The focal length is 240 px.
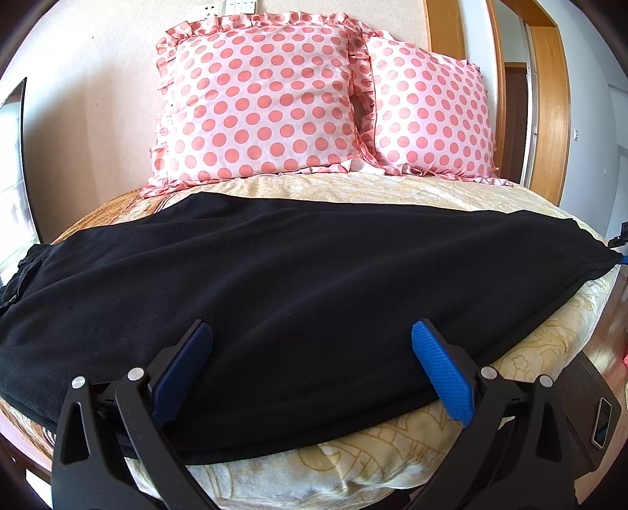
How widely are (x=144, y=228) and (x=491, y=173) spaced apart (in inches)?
30.05

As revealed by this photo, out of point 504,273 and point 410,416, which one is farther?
point 504,273

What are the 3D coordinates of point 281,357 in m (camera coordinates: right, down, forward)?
(-0.014, 0.043, 0.096)

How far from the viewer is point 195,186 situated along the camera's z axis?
16.54 inches

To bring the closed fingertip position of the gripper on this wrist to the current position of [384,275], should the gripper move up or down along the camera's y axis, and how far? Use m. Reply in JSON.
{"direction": "up", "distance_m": 0.023}

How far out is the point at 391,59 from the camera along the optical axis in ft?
1.314

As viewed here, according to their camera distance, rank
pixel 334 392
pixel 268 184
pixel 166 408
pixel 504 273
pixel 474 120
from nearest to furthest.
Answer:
1. pixel 166 408
2. pixel 334 392
3. pixel 504 273
4. pixel 268 184
5. pixel 474 120

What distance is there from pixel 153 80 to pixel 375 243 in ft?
2.159

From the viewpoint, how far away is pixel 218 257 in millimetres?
160

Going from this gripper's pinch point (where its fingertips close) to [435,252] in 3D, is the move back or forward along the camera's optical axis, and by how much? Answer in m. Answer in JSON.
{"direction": "forward", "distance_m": 0.024}

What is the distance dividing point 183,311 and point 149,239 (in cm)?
10.3

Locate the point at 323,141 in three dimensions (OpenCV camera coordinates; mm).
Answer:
(19, -227, 437)

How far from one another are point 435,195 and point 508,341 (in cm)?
29.8

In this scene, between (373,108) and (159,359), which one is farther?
(373,108)

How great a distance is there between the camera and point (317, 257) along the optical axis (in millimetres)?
161

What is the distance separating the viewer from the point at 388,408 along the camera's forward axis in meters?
0.078

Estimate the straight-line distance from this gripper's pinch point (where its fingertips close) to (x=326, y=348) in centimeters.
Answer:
3.0

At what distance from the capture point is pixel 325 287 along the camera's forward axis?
0.431ft

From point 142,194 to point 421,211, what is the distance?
49.6 centimetres

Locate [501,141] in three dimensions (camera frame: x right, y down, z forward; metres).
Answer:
(0.742, -0.453, 0.652)

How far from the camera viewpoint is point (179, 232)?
0.188 metres

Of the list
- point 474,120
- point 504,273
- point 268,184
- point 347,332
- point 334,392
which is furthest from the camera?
point 474,120

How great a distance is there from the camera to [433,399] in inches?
3.15

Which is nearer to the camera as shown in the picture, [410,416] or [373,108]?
[410,416]

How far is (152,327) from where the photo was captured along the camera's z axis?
10.5 centimetres

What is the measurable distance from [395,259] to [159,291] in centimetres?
15.1

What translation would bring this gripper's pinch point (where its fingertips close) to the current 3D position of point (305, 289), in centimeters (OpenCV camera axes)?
(-0.4, -1.6, 0.6)
